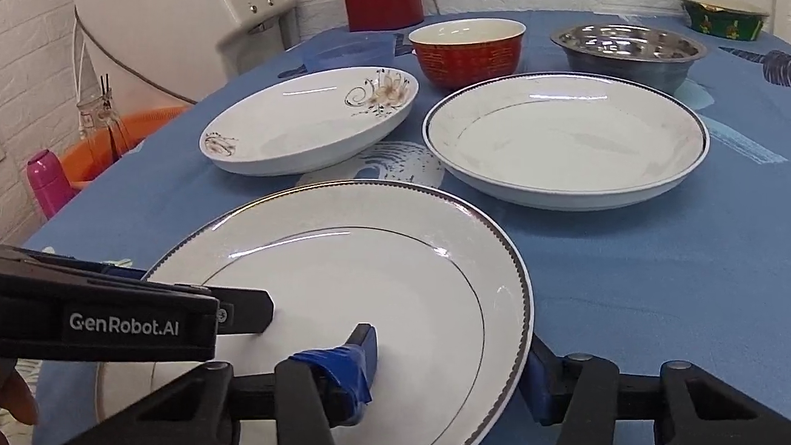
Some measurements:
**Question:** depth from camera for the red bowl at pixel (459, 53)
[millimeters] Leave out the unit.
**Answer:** 354

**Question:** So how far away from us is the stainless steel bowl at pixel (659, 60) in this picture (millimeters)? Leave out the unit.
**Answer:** 311

